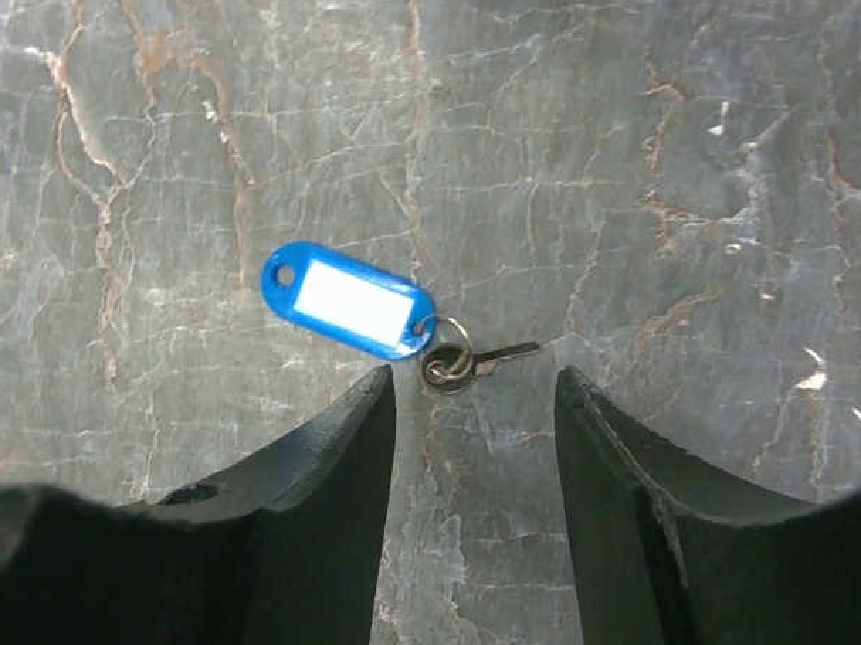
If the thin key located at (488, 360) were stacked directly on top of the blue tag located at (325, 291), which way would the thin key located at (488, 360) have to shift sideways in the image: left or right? left
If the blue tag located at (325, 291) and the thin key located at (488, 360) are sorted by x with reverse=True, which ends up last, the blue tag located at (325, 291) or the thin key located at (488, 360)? the blue tag
